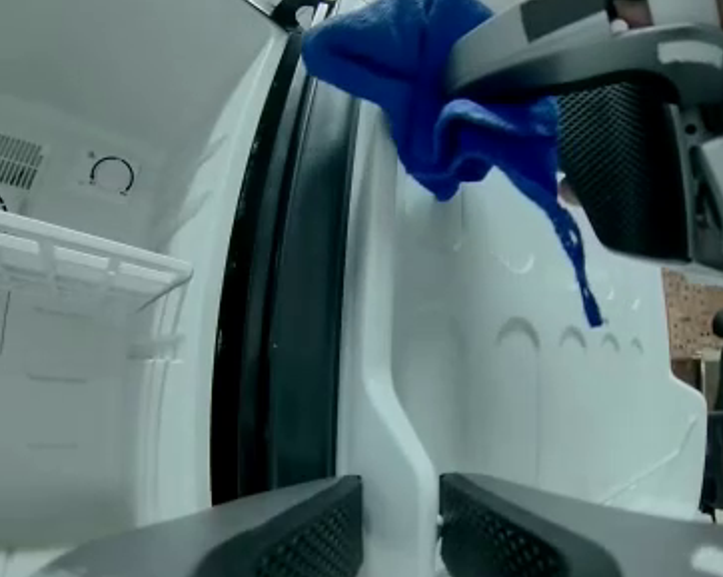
**Question:** Checking: how far is point (422, 296) from my camera right now, in millimetres? Reply in plain English.
**Answer:** Point (422, 296) has a depth from the camera of 148 millimeters.

**Question:** Checking: how far is point (200, 282) from my camera right now, in millimetres? Reply in plain English.
**Answer:** Point (200, 282) has a depth from the camera of 143 millimeters.

**Question:** Checking: how far is point (412, 170) from my camera right now, in millimetres? Reply in plain English.
**Answer:** Point (412, 170) has a depth from the camera of 132 millimeters.

**Question:** Checking: how far is point (352, 180) from my camera right now, in millimetres? Reply in plain English.
**Answer:** Point (352, 180) has a depth from the camera of 138 millimeters.

**Question:** Checking: how far is point (442, 204) from my camera right now, in millimetres? Reply in plain English.
**Answer:** Point (442, 204) has a depth from the camera of 168 millimeters.

